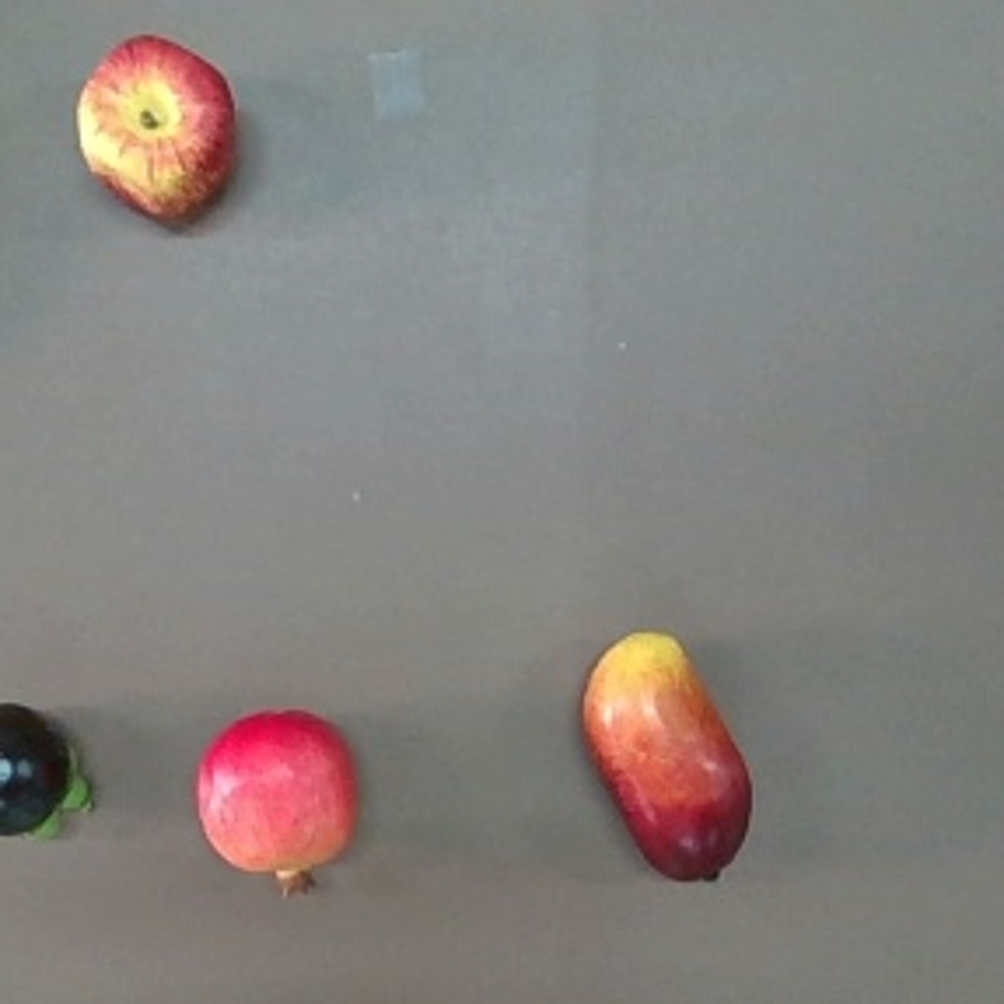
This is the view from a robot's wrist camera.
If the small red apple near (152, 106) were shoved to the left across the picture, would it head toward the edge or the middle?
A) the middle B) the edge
B) the edge

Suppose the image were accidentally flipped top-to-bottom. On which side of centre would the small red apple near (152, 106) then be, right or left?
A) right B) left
B) left

